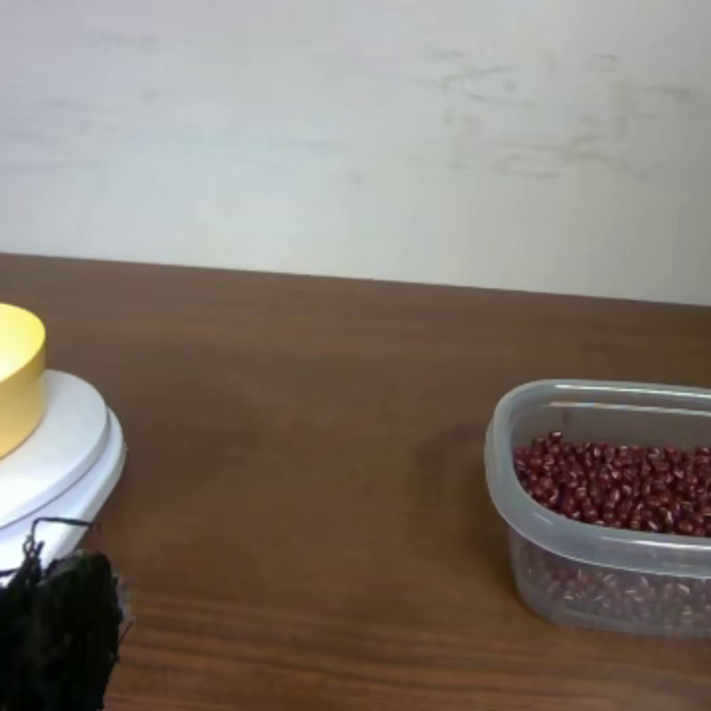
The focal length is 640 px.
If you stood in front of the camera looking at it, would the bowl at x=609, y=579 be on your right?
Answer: no
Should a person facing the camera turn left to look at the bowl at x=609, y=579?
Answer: yes
